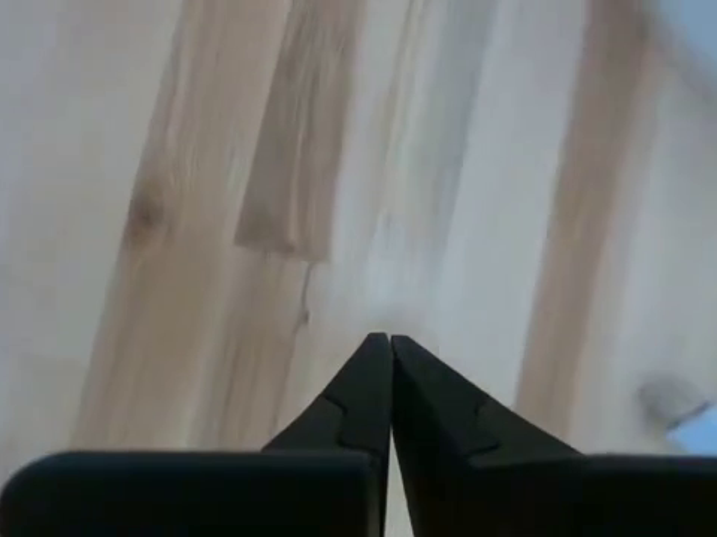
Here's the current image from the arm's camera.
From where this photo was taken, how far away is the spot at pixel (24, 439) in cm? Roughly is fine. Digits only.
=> 18
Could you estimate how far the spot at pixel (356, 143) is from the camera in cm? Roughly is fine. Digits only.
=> 21
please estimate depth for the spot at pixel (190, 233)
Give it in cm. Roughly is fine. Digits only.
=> 20
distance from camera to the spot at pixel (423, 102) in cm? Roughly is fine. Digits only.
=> 21
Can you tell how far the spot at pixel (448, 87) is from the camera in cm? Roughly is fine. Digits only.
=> 22
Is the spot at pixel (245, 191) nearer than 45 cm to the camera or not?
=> yep
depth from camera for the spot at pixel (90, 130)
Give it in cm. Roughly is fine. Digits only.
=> 19
